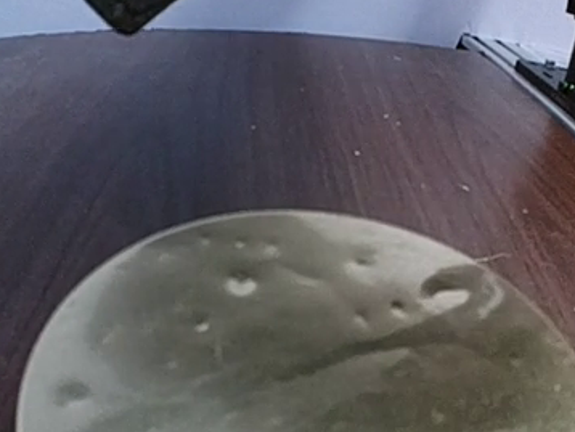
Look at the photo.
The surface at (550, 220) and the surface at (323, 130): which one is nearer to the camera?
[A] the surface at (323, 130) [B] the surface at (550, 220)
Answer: [B] the surface at (550, 220)
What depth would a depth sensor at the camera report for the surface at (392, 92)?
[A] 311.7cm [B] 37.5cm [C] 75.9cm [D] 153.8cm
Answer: [B] 37.5cm
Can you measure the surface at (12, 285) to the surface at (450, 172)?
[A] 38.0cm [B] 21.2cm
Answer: [B] 21.2cm
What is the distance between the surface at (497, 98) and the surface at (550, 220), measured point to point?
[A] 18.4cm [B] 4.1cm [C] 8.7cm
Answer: [A] 18.4cm
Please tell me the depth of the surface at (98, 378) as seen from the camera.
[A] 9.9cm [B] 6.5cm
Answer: [B] 6.5cm
